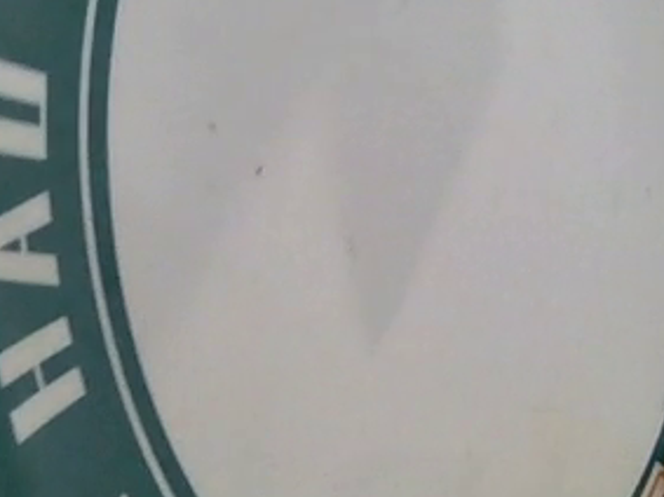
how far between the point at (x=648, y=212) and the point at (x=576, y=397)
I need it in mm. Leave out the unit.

38

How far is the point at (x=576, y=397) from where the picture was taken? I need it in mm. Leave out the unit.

158

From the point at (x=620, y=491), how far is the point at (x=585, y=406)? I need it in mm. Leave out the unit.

17

